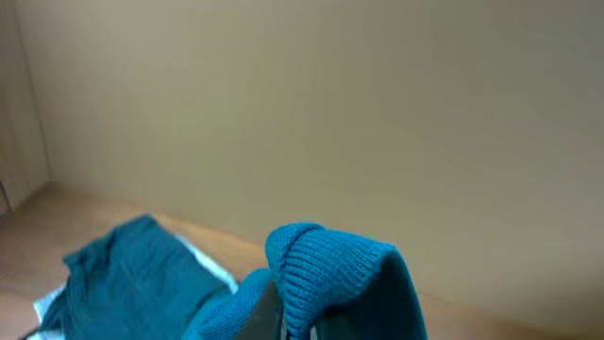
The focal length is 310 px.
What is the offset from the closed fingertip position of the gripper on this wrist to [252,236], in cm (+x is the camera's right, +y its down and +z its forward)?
(-13.1, 13.8, 70.4)

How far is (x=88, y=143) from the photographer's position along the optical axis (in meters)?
0.685

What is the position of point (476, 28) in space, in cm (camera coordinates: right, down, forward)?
(25.5, -20.9, 44.6)

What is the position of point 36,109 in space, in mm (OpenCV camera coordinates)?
(-570, -132, 648)

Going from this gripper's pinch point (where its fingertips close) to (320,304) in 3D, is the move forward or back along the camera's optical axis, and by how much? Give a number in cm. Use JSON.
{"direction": "back", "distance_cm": 2.8}

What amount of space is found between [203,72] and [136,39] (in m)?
0.124

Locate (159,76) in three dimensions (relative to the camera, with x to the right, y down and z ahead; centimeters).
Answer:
(-26.6, -17.5, 56.3)

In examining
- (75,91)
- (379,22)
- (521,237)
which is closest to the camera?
(379,22)

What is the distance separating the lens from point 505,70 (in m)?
0.473

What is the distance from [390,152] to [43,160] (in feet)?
2.607

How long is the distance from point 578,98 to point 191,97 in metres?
0.658

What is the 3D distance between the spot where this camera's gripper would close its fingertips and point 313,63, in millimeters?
465

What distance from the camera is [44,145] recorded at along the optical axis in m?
0.708

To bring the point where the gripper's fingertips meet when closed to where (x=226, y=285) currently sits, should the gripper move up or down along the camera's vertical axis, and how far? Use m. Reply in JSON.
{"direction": "down", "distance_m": 0.186}

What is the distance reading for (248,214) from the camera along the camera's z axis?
0.751 m

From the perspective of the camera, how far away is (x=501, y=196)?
2.023 feet

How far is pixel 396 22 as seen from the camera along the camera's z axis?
455 millimetres

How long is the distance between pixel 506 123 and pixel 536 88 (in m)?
0.068

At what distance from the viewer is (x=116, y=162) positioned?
0.708 meters

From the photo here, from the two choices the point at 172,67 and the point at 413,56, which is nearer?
the point at 413,56

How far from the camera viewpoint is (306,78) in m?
0.526

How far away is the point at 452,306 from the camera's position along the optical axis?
0.831 metres

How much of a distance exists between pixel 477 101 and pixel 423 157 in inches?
5.23

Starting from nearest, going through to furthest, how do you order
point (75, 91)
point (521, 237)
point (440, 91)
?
point (440, 91), point (75, 91), point (521, 237)

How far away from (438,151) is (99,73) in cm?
65.7

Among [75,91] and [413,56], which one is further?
[75,91]

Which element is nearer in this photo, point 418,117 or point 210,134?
point 418,117
